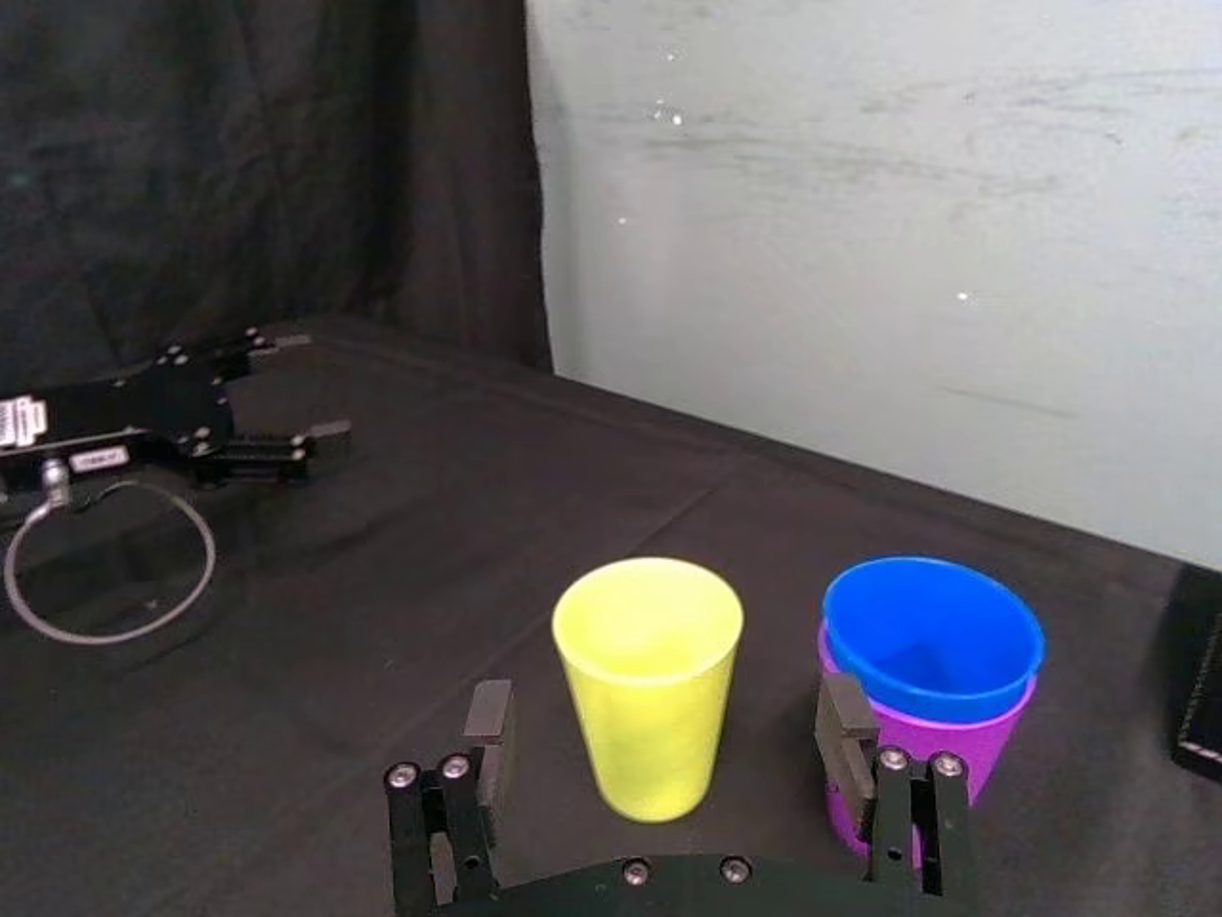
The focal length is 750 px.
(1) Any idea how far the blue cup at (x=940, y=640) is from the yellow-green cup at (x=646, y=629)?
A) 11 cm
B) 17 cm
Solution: A)
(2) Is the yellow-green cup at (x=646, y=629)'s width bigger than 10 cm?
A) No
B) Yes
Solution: A)
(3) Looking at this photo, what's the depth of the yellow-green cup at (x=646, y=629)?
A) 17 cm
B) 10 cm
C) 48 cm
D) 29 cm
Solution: D)
